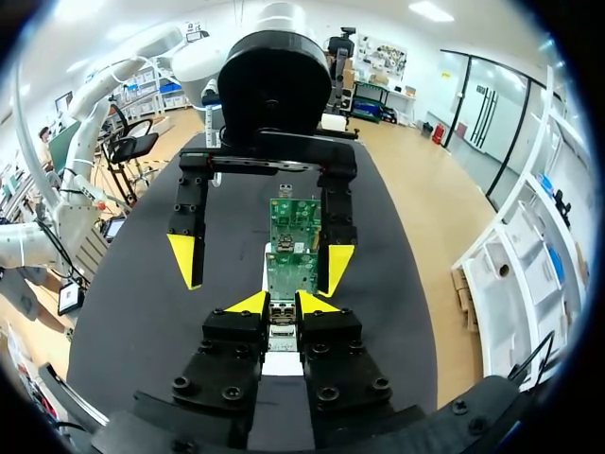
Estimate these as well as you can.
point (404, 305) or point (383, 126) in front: Point (404, 305).
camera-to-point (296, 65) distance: 0.077 meters.
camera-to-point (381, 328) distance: 0.258 meters.
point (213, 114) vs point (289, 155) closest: Point (289, 155).
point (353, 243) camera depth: 0.127 meters.
